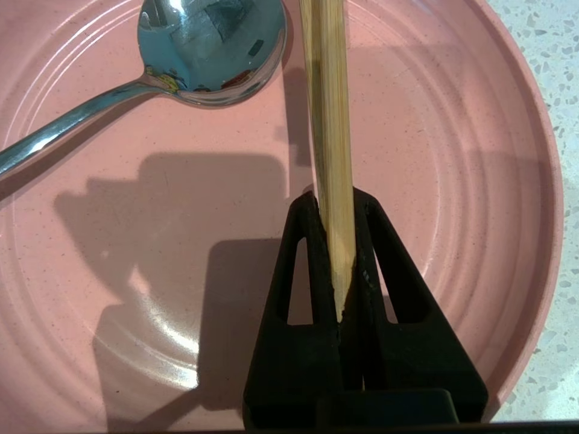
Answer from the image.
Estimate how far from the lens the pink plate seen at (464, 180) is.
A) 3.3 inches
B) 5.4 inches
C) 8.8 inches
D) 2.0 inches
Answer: B
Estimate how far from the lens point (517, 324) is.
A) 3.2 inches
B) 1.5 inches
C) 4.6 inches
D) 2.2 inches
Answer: C
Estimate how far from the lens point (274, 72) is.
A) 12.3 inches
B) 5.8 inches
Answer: B
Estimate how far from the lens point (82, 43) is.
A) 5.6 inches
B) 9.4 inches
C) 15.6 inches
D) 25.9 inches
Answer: A
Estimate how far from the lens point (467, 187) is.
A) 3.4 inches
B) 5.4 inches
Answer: B
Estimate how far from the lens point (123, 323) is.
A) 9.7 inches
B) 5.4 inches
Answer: B
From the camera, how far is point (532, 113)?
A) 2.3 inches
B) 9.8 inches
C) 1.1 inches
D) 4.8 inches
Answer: D
